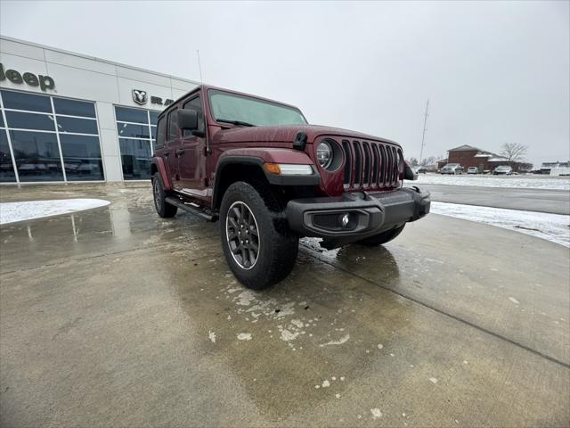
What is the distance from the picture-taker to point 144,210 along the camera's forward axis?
5992mm

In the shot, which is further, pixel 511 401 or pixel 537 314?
pixel 537 314

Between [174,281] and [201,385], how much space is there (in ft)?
4.21

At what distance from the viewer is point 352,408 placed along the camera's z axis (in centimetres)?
119

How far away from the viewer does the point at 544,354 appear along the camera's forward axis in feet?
5.19

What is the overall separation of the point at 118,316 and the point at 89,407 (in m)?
0.76

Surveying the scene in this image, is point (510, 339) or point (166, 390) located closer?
point (166, 390)

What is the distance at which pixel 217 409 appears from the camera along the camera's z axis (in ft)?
3.86

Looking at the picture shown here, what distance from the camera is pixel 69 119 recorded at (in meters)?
12.5

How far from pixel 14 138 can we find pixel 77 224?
1132 cm

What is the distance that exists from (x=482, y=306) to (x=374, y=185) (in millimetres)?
1310

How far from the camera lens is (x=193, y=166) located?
3.39 metres

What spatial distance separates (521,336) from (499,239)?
115 inches

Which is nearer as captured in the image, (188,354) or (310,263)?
(188,354)

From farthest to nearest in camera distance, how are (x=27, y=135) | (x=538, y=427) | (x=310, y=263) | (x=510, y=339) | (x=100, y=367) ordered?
(x=27, y=135), (x=310, y=263), (x=510, y=339), (x=100, y=367), (x=538, y=427)

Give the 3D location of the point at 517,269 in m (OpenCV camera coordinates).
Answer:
(2.61, 0.63, 2.87)

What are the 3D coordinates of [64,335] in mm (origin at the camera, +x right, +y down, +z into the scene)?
(-1423, 785, 1643)

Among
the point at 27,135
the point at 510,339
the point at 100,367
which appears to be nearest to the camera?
the point at 100,367

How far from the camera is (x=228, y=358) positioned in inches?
57.9

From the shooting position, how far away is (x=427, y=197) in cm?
256

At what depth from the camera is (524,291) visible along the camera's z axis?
2375mm

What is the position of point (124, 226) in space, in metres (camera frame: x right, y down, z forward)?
(-2.80, 0.22, 4.43)

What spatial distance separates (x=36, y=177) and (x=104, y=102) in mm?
4816
